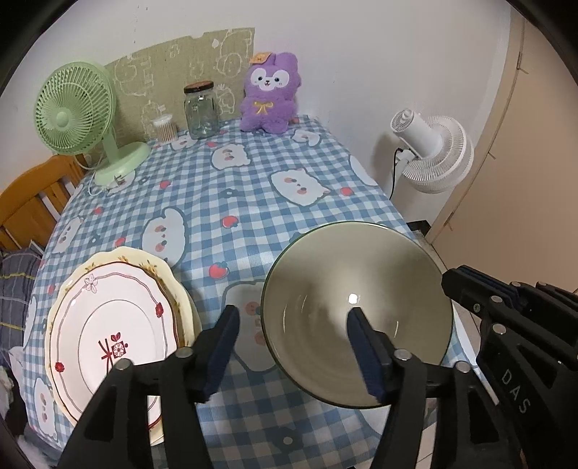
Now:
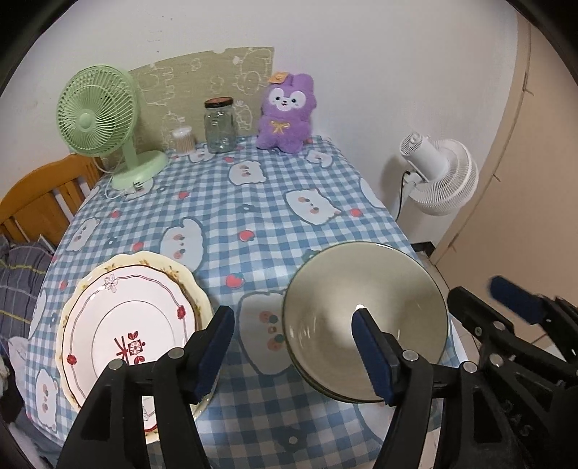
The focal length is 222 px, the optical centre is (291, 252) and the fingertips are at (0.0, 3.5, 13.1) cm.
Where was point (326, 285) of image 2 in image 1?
[314, 271]
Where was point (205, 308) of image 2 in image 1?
[184, 304]
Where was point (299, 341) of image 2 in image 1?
[285, 335]
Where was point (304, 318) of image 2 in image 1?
[291, 308]
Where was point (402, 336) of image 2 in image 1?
[401, 320]
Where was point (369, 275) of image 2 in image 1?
[361, 257]
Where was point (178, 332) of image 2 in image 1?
[158, 332]
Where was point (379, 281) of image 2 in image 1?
[372, 263]
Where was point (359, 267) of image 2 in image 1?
[348, 250]
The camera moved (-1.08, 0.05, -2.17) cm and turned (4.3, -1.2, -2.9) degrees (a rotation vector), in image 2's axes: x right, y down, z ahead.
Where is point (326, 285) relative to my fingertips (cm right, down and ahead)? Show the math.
In image 1: (314, 271)
Lens distortion: small
Corrected for the turn = (314, 271) rotated by (-4.3, 1.2, 2.9) degrees = (318, 289)
Parallax in x = 318 − 326 = -8 px, too small to triangulate
Depth ≈ 17.7 cm
Right of the camera = (x − centre x) × depth ÷ focal length = (326 − 291) × 17.7 ÷ 222 = 2.8 cm
Down from the camera = (y − centre y) × depth ÷ focal length = (285 − 252) × 17.7 ÷ 222 = 2.6 cm
From the fingertips = (right, down, depth) − fingertips = (2.8, 2.6, 17.7) − (0.0, 3.5, 13.1) = (2.8, -0.9, 4.6) cm
Between the fingers? no
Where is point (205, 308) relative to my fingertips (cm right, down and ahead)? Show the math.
In image 1: (184, 304)
Lens distortion: too large to triangulate
Depth ≈ 19.1 cm
Right of the camera ≈ -8.0 cm
Down from the camera ≈ 5.2 cm
From the fingertips = (right, down, depth) − fingertips = (-8.0, 5.2, 19.1) − (0.0, 3.5, 13.1) = (-8.0, 1.7, 6.0) cm
Between the fingers? no
